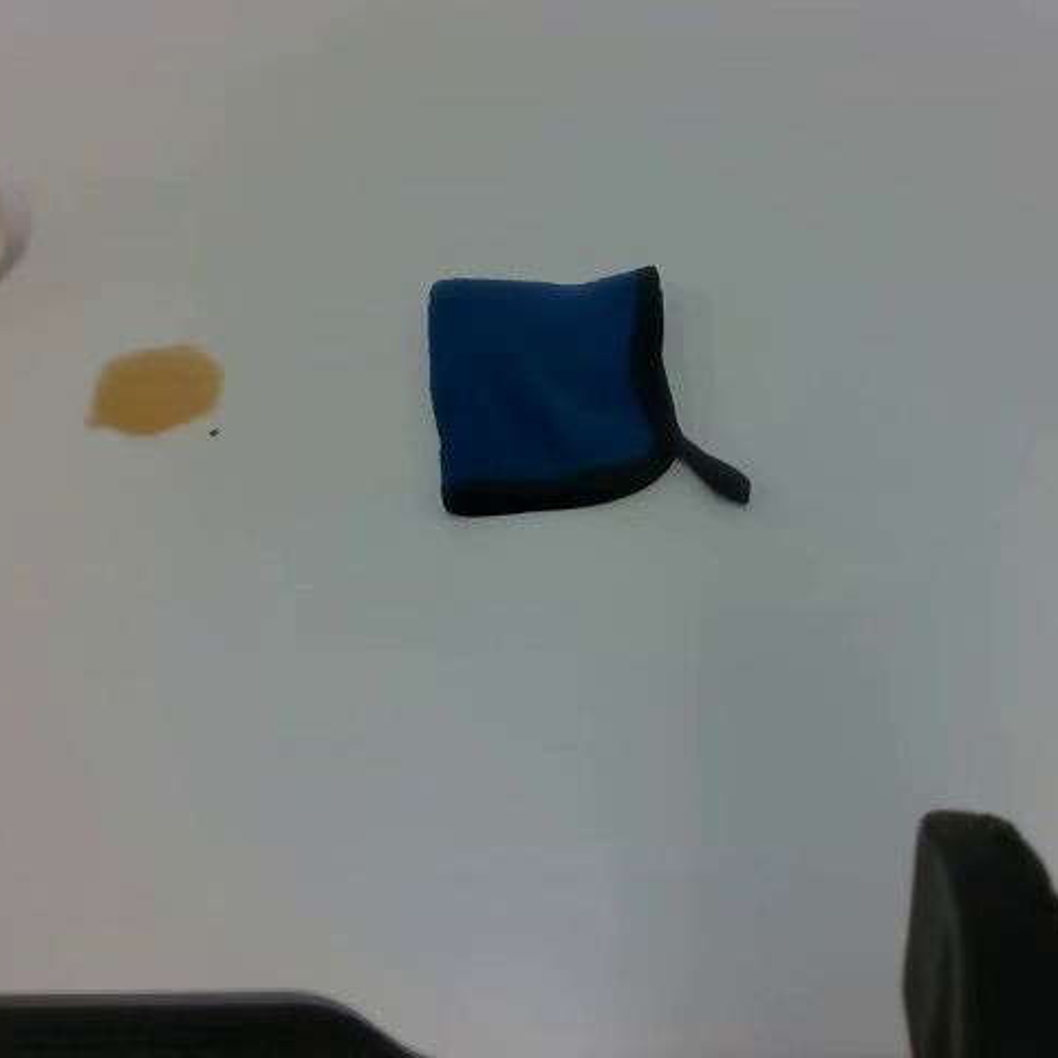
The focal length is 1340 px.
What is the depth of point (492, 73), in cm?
70.9
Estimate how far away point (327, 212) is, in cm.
66.3
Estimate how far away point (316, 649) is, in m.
0.54
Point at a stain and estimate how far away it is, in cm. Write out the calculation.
Pixel: (153, 391)
Edges: (92, 399), (222, 383)
Size in the image = √((222 − 92)² + (399 − 383)²) = 131 px
Actual size ≈ 5.8 cm
Distance from the camera = focal length × actual size / size in the image = 1340 × 5.8 / 131 = 59.3 cm
